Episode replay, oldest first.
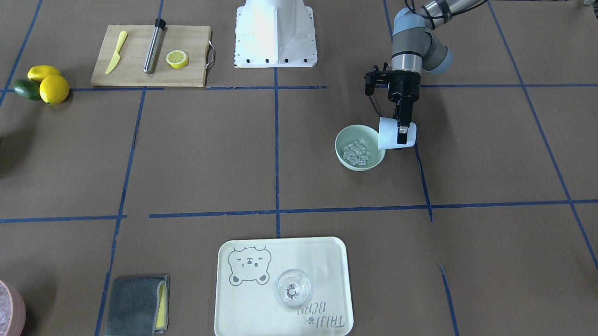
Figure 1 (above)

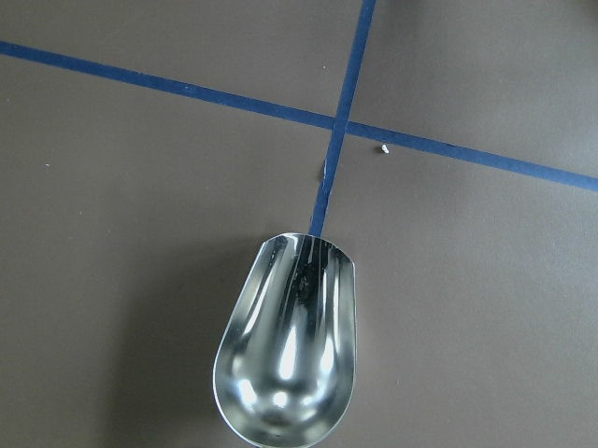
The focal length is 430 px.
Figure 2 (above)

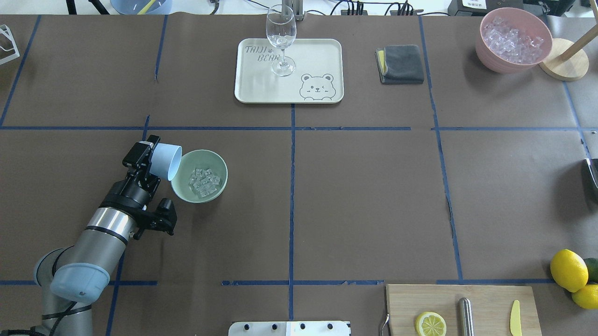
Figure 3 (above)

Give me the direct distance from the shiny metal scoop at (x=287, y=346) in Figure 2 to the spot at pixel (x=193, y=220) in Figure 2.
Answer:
120 mm
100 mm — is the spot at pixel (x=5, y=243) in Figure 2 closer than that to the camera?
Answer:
No
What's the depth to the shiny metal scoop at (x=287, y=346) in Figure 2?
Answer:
315 mm
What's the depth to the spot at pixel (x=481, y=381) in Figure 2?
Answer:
340 mm
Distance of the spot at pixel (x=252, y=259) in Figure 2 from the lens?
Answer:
338 mm
